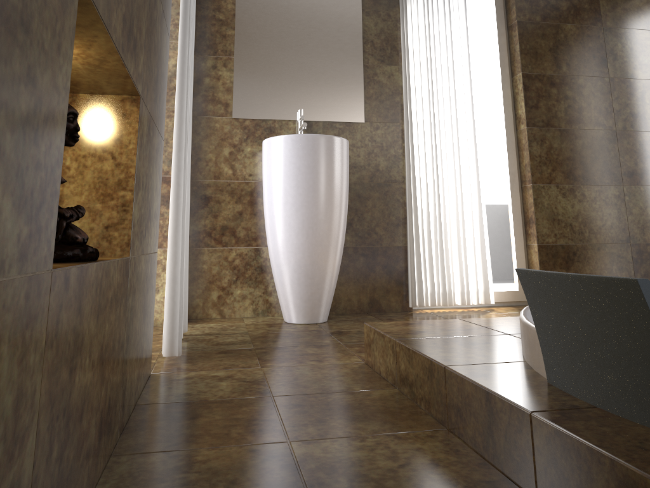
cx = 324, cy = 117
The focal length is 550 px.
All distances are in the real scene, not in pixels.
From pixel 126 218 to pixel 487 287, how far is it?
245 cm

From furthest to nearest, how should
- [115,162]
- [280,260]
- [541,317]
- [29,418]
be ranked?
[280,260] → [115,162] → [541,317] → [29,418]

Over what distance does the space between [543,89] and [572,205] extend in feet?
2.44

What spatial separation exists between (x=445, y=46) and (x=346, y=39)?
2.05 ft

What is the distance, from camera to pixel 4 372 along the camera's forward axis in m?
0.48

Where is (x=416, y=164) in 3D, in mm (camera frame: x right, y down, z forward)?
(537, 276, 3212)

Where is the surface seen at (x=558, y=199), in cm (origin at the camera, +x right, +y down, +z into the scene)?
(143, 50, 337)

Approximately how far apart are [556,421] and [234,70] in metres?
2.59

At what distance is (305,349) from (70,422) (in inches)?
55.1

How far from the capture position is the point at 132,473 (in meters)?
0.94

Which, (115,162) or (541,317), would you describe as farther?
(115,162)

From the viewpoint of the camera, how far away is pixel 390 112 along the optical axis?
3.28m

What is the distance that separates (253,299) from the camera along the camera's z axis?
290cm

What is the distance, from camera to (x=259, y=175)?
120 inches

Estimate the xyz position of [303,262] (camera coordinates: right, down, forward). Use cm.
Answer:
(-10, 69, 261)

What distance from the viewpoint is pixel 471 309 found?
3.11m

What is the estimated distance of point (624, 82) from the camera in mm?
3650

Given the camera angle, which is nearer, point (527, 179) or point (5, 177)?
point (5, 177)

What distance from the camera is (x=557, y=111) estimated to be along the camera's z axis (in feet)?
11.5

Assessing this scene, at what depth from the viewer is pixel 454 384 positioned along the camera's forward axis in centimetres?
112

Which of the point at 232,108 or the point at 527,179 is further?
the point at 527,179

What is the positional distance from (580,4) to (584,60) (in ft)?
1.31

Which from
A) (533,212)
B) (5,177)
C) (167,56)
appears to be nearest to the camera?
(5,177)
